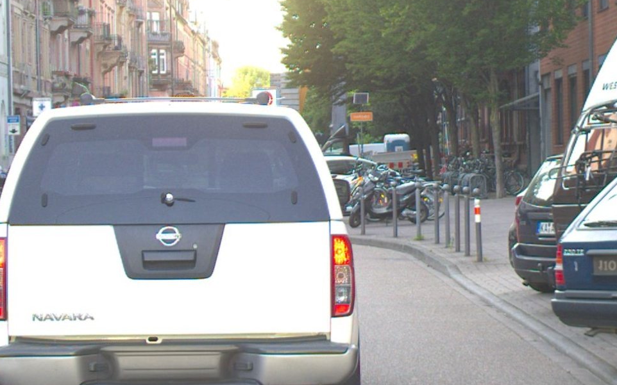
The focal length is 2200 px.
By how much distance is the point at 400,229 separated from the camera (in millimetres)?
38941

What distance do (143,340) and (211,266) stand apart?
467mm

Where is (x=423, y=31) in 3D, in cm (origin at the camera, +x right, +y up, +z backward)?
(304, 422, -5793)

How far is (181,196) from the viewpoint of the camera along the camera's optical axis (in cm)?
988

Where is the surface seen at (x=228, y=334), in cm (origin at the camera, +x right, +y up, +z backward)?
(-36, -63, -984)

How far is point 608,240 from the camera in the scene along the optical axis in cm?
1438

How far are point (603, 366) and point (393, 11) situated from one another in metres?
49.6

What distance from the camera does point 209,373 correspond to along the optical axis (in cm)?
985

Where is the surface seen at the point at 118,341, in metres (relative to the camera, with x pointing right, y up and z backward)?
(-0.85, -0.66, -9.85)

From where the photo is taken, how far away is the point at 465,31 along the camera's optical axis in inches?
2240

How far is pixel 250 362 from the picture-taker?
9.87 meters

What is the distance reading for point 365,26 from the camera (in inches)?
2956

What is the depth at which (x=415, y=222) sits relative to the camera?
37.8 meters

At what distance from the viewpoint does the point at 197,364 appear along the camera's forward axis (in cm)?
983
